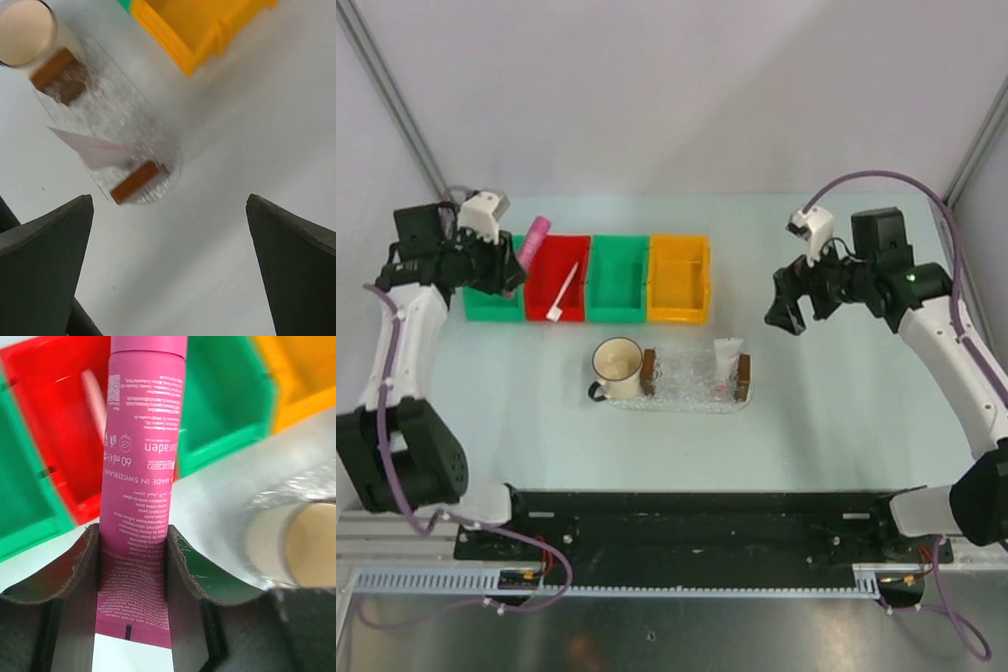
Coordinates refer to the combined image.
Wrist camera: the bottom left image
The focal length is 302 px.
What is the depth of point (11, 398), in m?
0.278
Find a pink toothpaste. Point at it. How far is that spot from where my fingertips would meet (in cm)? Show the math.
Where the fingertips would meet: pixel (134, 525), depth ≈ 14.9 cm
Pink toothpaste: pixel (139, 457), depth ≈ 11.3 cm
Forward = object depth - fingertip depth = 11.3 - 14.9 = -3.6 cm
Right of the fingertips ≈ 0.2 cm
Down from the fingertips ≈ -3.0 cm
Total distance = sqrt(forward^2 + right^2 + down^2) = sqrt((-3.6)^2 + 0.2^2 + (-3.0)^2) = 4.7 cm
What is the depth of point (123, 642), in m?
0.339
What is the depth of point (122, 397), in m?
0.112
